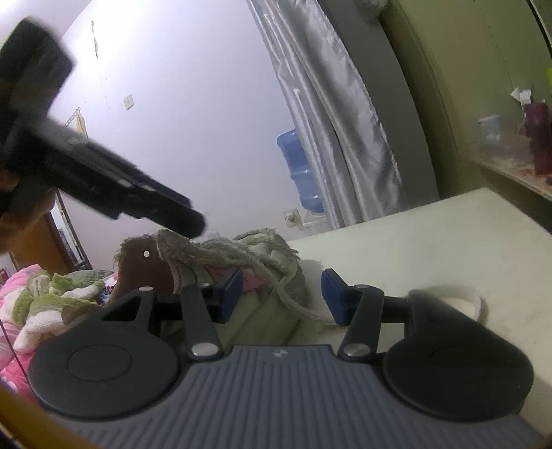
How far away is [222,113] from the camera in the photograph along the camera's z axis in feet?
4.223

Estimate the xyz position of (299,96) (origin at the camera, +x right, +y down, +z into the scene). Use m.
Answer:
(0.071, -0.444, 0.884)

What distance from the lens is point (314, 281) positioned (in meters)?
0.261

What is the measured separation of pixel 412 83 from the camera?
0.865m

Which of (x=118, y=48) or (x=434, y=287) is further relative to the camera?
(x=118, y=48)

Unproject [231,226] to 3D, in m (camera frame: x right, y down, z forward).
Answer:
(-0.294, 0.060, 1.529)

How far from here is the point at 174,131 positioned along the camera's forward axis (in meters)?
1.402

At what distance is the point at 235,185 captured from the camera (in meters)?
1.424

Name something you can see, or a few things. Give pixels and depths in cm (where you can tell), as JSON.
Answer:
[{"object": "worn grey-beige shoe", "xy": [269, 256]}, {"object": "lace strand", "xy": [293, 306]}, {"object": "blue water jug", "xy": [304, 173]}, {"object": "grey curtain", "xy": [338, 131], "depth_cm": 69.5}]

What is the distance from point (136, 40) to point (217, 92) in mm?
833

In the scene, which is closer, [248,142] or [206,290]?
[206,290]

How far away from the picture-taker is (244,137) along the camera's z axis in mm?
1303

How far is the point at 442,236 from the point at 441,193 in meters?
0.956

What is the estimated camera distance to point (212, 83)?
48.82 inches

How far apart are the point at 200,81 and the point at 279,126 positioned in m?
0.538

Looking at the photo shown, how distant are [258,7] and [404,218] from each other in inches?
39.92

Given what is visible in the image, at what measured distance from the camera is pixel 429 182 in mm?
996

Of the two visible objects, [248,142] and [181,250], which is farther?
[248,142]
